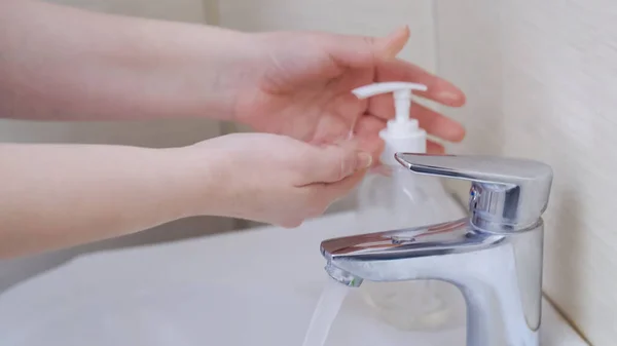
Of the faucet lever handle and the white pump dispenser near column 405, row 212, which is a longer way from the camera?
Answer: The white pump dispenser
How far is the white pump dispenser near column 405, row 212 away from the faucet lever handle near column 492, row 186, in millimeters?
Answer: 157 mm
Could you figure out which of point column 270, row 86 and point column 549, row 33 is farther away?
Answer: Point column 270, row 86
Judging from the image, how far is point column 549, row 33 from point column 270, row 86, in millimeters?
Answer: 238 mm
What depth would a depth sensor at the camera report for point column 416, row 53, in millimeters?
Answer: 875 mm
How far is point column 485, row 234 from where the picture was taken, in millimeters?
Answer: 606 mm
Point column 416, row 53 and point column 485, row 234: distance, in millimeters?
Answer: 305 mm
